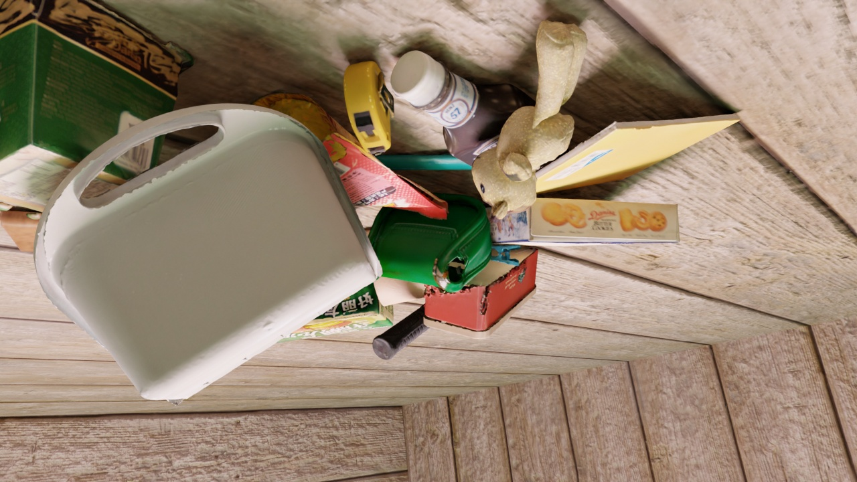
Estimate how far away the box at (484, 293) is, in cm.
74.6
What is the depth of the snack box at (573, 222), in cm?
70.3
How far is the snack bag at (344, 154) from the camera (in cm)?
55.6
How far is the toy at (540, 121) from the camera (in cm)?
46.2
